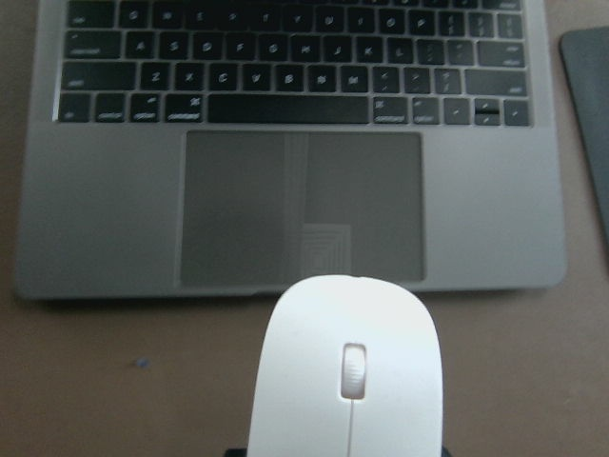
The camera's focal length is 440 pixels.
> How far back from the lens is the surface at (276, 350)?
I'd estimate 5.2 in.
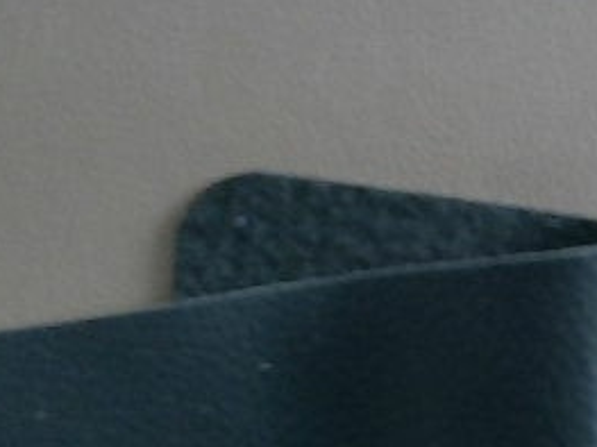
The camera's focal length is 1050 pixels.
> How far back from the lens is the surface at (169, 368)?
I'd estimate 5.5 in.
